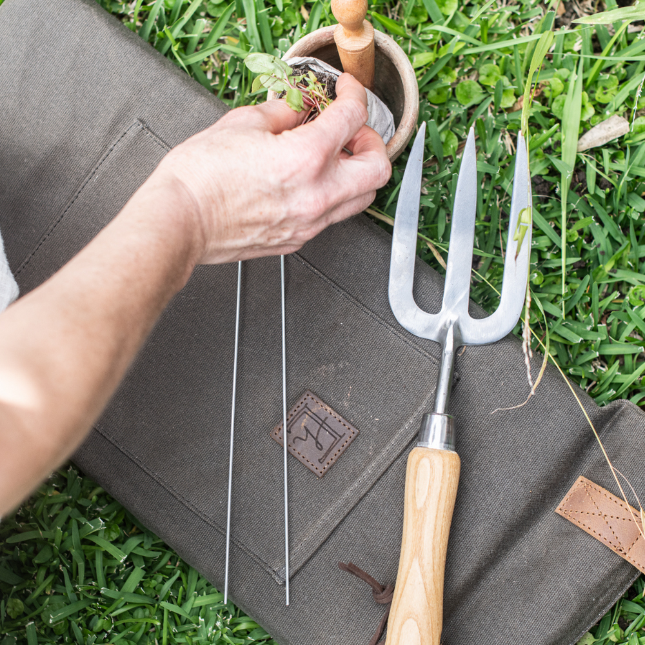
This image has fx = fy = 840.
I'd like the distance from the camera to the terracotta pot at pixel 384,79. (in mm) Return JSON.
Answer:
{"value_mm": 541}
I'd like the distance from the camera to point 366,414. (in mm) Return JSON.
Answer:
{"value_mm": 500}
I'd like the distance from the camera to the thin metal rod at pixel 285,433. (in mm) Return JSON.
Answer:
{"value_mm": 497}
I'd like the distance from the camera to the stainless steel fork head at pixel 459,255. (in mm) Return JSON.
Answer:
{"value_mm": 498}
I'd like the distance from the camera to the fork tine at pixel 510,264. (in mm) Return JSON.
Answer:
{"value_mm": 504}
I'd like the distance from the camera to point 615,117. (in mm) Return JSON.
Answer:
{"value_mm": 574}
